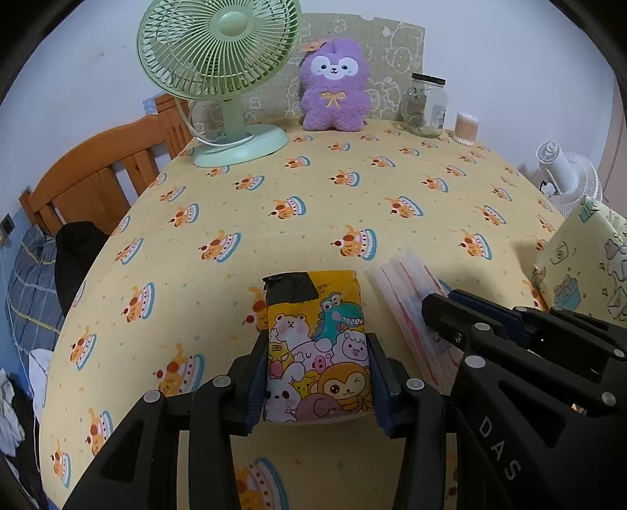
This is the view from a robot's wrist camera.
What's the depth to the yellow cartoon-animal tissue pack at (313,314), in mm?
108 millimetres

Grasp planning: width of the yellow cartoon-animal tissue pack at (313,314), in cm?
4.2 centimetres

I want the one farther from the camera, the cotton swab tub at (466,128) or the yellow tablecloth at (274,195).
the cotton swab tub

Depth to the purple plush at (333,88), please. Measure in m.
0.348 metres

